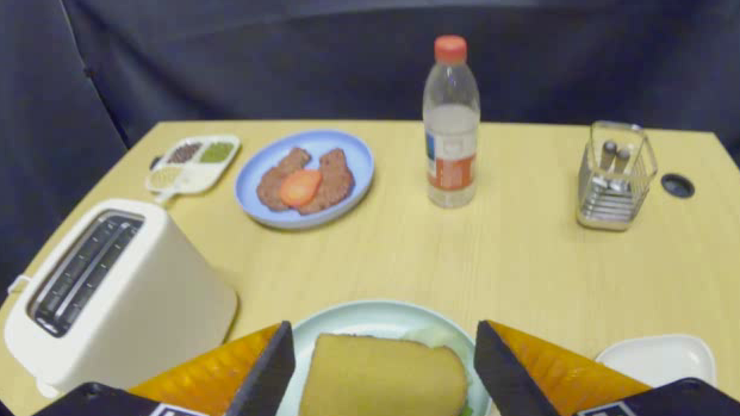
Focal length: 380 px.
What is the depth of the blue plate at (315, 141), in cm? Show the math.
Real size ≈ 20.4 cm
Edge pixels: (239, 202), (372, 158)
Size in pixels = √((372 - 239)² + (202 - 158)²) = 140 px
Depth = focal length × real size / size in pixels = 380 × 20.4 / 140 = 55.4 cm
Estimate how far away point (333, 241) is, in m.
0.455
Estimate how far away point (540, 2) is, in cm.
59.2
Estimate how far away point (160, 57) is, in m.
0.767
